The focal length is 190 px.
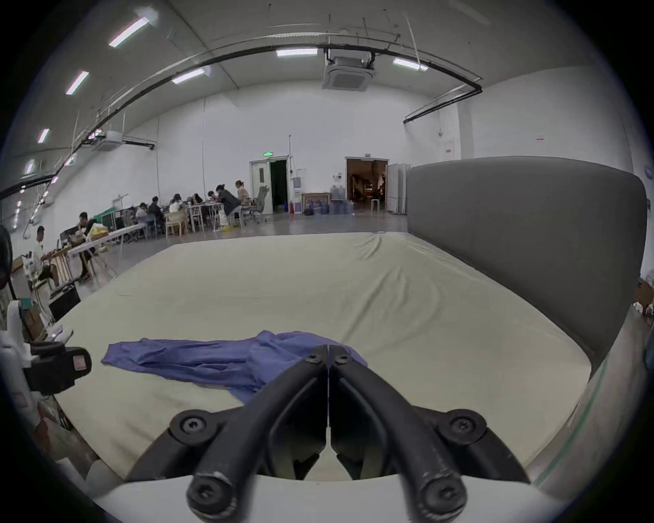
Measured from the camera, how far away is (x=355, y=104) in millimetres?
5642

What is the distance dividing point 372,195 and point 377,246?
7217mm

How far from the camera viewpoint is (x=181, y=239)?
12.819ft

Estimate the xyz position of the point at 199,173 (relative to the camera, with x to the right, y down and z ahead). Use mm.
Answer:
(-4958, -3417, 5941)

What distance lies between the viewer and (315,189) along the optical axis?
6.740 metres

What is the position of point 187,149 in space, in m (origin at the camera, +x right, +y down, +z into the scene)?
(-5.516, -4.441, 5.490)

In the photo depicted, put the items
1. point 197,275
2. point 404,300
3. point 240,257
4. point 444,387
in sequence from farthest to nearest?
point 240,257, point 197,275, point 404,300, point 444,387

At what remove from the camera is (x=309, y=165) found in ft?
21.031

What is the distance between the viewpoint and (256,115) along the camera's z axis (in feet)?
17.965

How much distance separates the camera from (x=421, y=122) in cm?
598.4

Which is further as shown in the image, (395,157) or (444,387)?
(395,157)

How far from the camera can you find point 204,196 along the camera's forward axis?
6.299m

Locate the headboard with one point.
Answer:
(523,226)

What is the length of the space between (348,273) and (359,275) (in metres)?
0.041

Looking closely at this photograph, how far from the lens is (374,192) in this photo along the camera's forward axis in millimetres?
7538

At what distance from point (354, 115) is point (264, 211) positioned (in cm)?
498.5

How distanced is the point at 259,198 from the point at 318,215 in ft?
6.616

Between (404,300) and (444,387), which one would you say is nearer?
(444,387)
